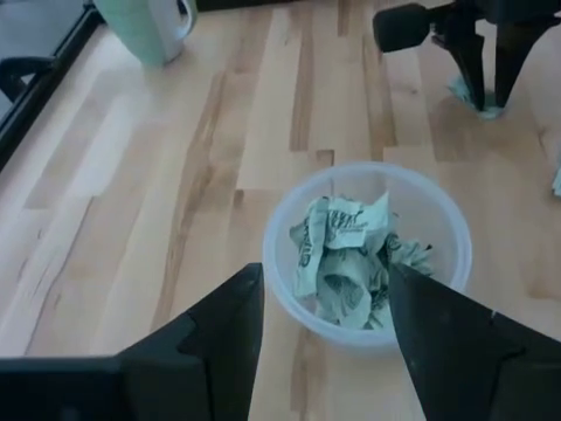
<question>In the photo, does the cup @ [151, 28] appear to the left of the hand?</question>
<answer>Yes</answer>
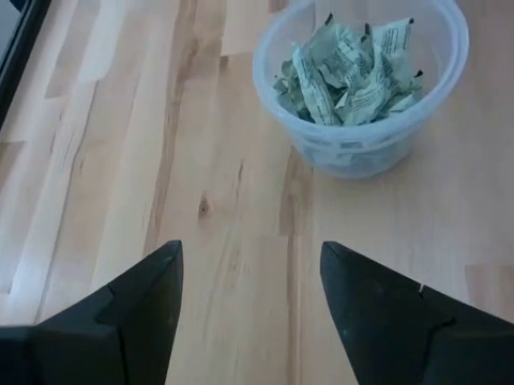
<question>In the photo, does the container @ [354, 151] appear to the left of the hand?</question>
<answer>No</answer>
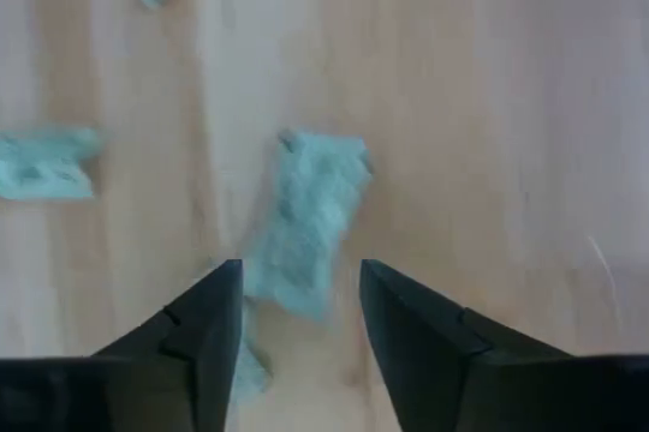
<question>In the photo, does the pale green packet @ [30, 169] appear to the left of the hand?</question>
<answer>Yes</answer>
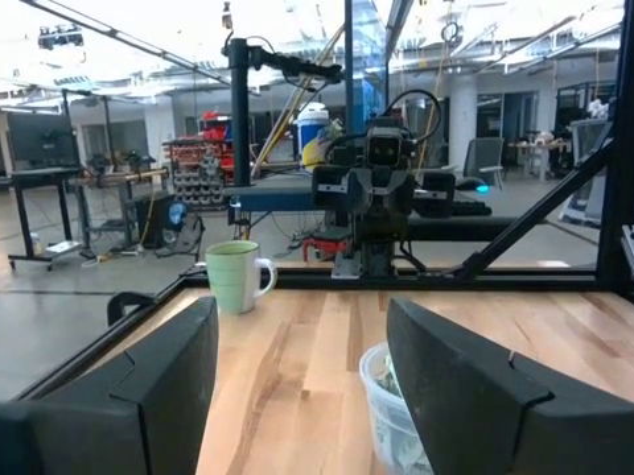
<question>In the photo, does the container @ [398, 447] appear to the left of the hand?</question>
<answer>No</answer>
